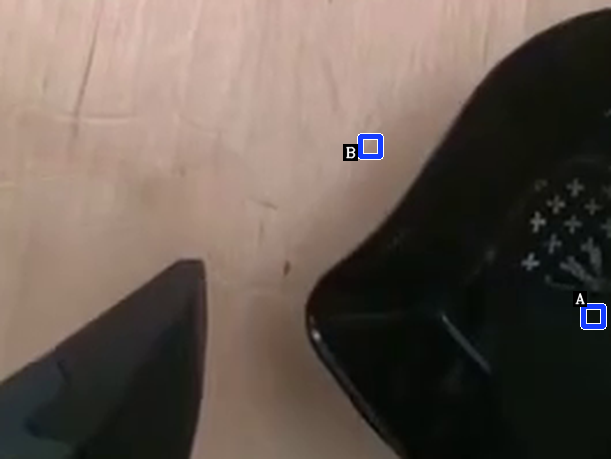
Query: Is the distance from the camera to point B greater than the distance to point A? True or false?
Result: true
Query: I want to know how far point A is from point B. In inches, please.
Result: That's roughly 2.0 in.
